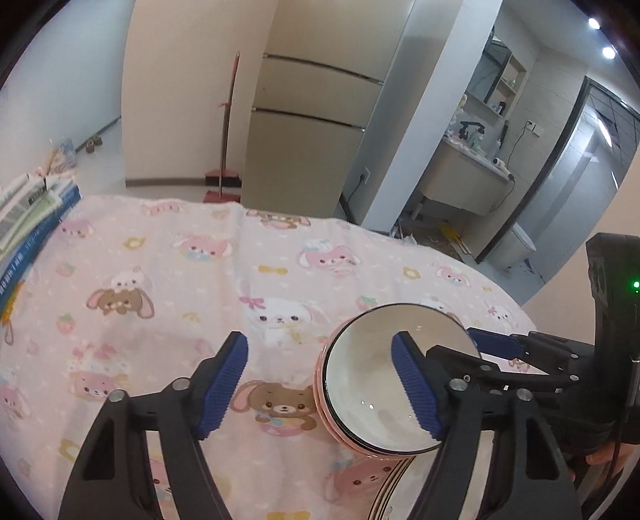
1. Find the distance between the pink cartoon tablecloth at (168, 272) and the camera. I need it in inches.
Approximately 9.6 in
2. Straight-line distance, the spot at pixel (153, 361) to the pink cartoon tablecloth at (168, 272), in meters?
Approximately 0.106 m
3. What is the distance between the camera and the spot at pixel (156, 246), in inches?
Approximately 10.2 in
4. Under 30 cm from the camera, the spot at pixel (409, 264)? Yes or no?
No
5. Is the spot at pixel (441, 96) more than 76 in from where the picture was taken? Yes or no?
No
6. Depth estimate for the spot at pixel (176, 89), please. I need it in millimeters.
Approximately 941 mm
